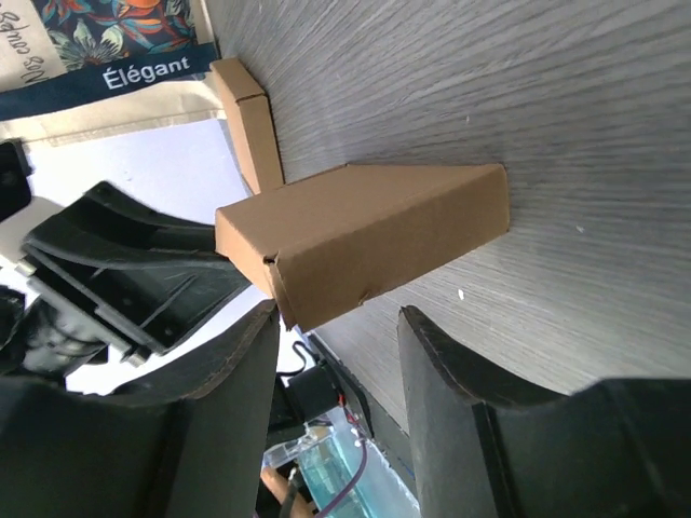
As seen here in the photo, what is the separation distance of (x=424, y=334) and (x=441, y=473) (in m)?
0.035

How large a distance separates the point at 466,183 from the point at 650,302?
0.060 metres

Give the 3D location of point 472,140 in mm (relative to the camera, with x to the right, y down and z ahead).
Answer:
(44, -42, 149)

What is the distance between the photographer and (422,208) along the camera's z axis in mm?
133

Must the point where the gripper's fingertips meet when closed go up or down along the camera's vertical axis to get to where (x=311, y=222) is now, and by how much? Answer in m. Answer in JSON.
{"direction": "up", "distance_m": 0.030}

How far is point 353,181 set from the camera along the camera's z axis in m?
0.193

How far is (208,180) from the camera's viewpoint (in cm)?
74.3

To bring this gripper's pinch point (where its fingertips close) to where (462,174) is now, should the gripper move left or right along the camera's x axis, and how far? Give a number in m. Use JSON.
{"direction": "right", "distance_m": 0.042}

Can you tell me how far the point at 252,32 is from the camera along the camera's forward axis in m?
0.331

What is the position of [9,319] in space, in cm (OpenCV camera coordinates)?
(-22.0, 4.0, 27.2)

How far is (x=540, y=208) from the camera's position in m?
0.132

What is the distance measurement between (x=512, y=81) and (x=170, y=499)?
5.13 inches

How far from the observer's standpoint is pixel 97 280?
0.241m

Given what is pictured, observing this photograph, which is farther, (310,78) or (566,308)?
(310,78)

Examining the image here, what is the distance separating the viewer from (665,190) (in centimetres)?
9.5

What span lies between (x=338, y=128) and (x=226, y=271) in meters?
0.106

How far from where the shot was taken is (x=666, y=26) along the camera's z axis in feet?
0.273

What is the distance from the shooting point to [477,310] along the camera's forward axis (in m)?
0.190

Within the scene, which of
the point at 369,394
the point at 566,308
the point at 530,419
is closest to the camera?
the point at 530,419

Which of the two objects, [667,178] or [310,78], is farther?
[310,78]

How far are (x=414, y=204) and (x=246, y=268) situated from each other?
6.9 centimetres

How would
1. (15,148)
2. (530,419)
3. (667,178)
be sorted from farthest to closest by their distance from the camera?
1. (15,148)
2. (667,178)
3. (530,419)

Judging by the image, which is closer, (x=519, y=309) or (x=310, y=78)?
(x=519, y=309)

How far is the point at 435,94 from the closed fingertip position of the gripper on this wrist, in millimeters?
87

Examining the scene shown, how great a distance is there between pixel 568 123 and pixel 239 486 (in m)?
0.120

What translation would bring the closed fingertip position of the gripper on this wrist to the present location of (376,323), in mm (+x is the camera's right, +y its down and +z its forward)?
(26, 33, 187)

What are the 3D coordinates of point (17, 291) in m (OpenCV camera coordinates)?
(-0.220, 0.022, 0.280)
